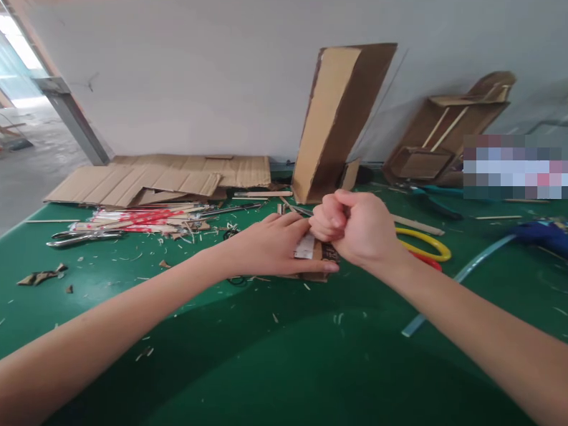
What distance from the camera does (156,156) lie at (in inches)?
21.69

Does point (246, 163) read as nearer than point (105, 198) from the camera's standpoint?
No

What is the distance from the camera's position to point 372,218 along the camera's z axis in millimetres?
225

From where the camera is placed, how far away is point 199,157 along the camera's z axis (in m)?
0.555

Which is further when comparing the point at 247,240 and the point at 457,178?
the point at 457,178

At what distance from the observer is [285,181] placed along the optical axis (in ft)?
1.781

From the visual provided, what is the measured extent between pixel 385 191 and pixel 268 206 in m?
0.251

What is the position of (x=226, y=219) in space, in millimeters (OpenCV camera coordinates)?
(-109, 16, 411)

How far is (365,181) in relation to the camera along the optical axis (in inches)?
22.11

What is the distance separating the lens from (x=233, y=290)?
0.287 meters

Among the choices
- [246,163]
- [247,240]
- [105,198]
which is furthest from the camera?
[246,163]

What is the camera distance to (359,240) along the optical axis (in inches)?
9.25

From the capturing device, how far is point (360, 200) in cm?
22.8

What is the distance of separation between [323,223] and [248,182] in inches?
9.73

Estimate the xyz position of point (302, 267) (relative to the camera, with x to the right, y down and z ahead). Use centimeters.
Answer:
(1.7, 7.9, 25.9)

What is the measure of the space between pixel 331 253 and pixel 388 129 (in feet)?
1.441

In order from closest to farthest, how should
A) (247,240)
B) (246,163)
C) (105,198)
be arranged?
(247,240), (105,198), (246,163)

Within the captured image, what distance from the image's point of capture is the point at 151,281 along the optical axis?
19.4 centimetres

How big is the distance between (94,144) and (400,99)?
0.696 metres

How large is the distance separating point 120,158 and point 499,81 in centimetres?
76.6

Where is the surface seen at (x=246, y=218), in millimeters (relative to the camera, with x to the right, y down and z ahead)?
(-72, 14, 420)

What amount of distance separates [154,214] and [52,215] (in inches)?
9.06

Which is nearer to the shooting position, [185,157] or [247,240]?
[247,240]
